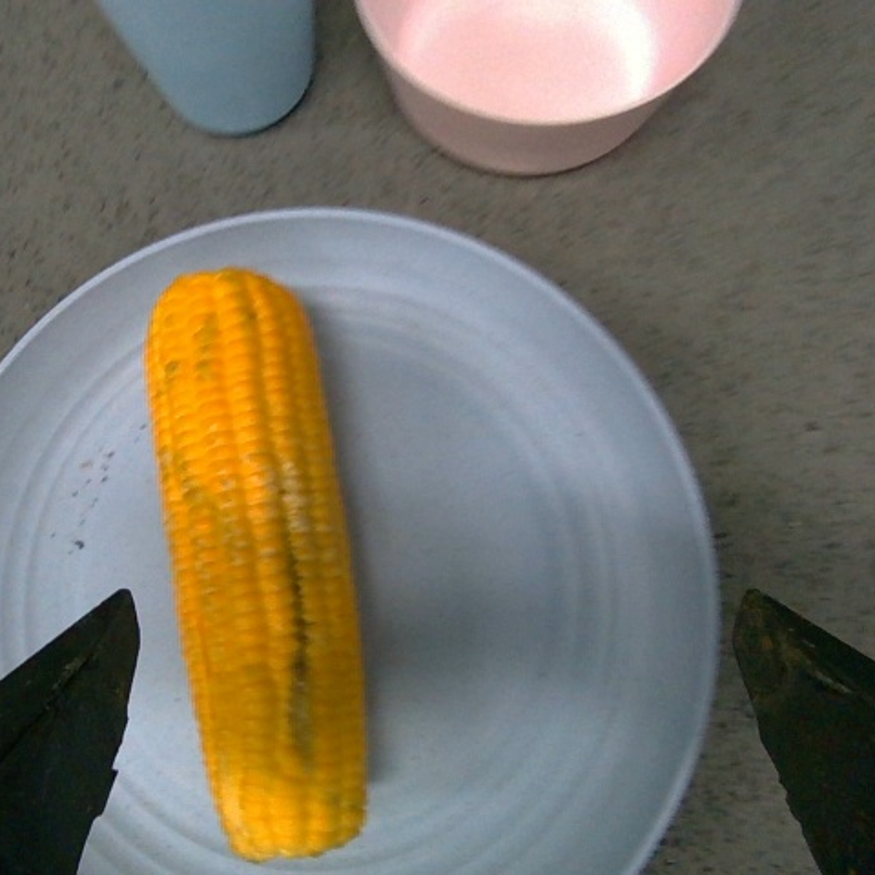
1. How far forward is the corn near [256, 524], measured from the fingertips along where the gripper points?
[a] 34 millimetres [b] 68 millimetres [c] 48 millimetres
[b]
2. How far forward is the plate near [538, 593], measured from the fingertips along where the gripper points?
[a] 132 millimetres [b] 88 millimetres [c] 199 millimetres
[b]
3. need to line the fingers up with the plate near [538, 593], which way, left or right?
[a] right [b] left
[a]
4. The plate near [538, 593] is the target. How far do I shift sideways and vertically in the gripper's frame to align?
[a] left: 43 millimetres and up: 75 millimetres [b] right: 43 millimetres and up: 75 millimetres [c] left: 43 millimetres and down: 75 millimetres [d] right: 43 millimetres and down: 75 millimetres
[d]
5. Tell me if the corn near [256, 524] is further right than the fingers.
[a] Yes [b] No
[b]
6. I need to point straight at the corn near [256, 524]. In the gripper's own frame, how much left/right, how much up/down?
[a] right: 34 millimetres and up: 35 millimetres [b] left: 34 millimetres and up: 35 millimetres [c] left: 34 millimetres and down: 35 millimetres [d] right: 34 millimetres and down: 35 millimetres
[c]
